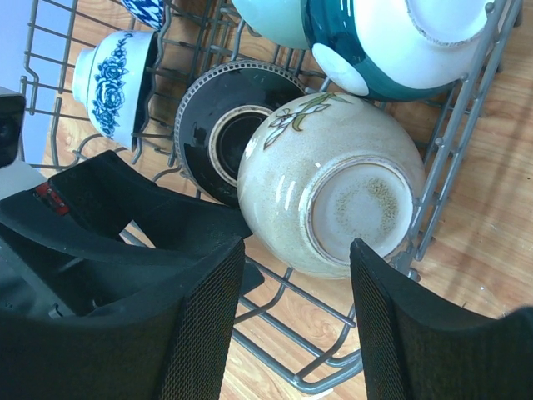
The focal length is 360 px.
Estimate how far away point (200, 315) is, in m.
0.088
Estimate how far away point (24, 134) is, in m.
0.586
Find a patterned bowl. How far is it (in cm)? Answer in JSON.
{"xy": [114, 83], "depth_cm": 29.6}
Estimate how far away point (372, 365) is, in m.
0.092
